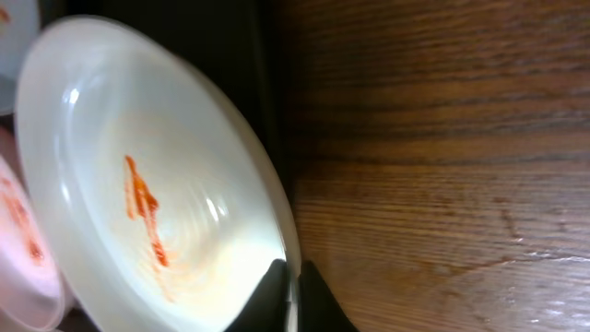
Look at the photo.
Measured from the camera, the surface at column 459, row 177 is 0.102 meters away.
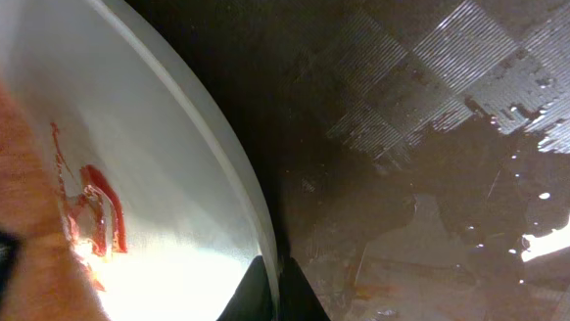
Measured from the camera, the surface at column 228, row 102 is 0.077 meters away.
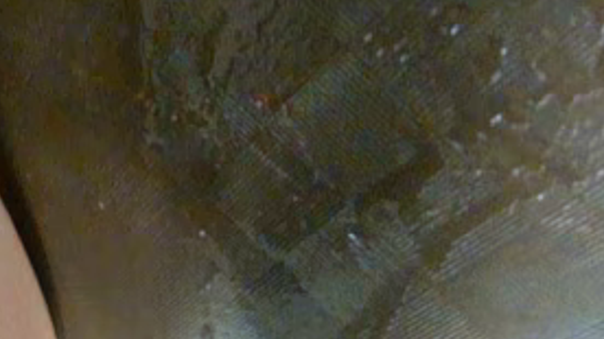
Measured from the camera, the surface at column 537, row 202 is 0.076 meters away.
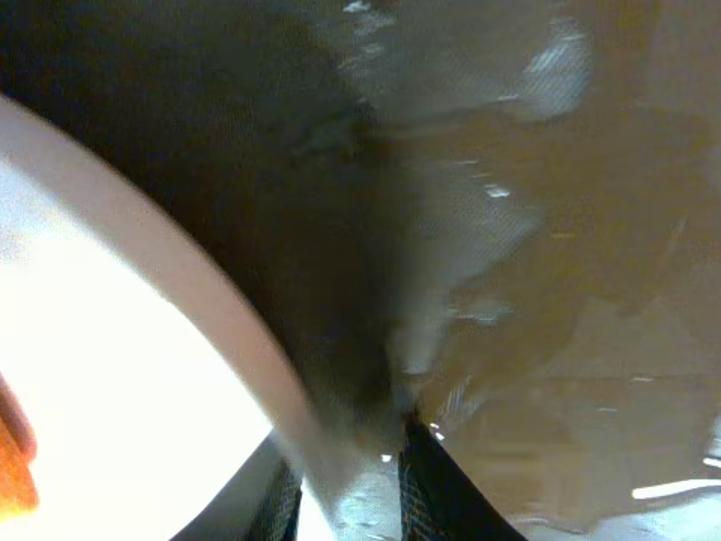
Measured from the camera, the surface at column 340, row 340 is 0.087 meters away.
